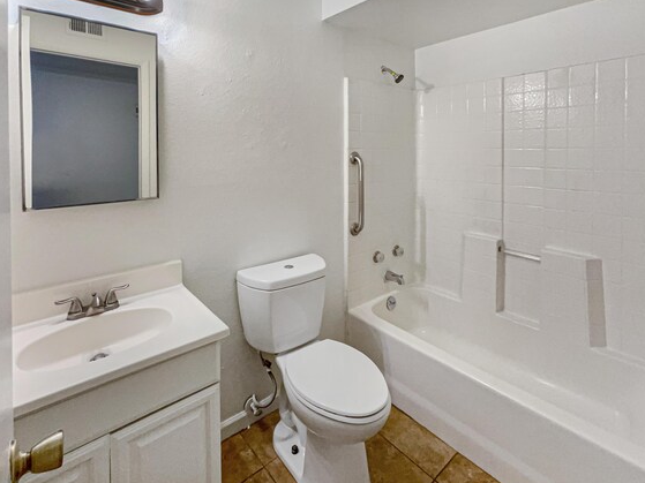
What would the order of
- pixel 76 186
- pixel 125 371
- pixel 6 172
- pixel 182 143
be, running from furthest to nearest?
pixel 182 143
pixel 76 186
pixel 125 371
pixel 6 172

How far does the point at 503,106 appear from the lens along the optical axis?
2.20 metres

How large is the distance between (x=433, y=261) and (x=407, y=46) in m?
1.42

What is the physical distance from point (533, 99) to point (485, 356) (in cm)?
149

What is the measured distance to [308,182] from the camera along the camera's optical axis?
2.08 m

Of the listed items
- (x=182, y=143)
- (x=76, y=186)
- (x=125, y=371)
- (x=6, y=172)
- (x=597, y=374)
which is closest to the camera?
(x=6, y=172)

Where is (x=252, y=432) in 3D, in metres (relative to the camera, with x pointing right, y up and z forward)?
(-0.36, -0.98, 1.95)

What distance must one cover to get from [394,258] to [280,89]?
1.31 m

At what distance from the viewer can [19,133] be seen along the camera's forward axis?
1.24m

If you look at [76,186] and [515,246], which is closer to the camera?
[76,186]

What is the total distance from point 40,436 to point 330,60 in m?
1.99

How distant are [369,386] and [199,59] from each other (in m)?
1.50

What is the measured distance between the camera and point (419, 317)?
2689mm

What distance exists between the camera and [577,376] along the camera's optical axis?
1972 millimetres

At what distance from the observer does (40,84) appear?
1.26 meters

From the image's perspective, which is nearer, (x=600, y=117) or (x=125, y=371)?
(x=125, y=371)

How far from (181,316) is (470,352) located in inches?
71.9

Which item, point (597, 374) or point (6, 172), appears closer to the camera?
point (6, 172)

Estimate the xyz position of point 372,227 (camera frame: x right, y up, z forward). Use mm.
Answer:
(313, 84, 2435)

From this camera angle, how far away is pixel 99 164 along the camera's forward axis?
140cm

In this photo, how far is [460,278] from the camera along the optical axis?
98.5 inches

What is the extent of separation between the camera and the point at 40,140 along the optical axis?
127cm

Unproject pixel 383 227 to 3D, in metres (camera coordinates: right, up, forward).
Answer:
(0.40, 0.09, 2.52)
